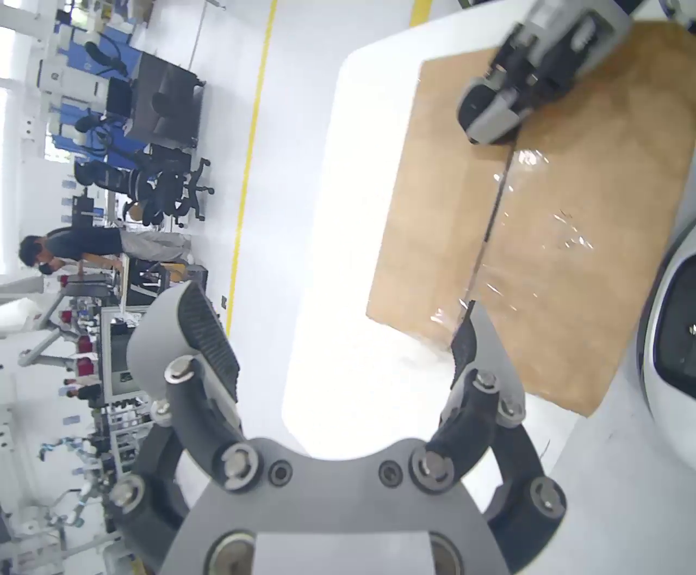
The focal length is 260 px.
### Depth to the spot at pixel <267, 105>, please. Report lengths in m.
1.912

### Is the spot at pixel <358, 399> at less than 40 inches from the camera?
yes

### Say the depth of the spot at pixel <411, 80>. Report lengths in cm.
46.9

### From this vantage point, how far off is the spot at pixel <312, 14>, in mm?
1556

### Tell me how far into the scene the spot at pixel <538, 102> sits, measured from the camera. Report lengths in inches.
7.4

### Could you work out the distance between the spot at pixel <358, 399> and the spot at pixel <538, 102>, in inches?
22.2

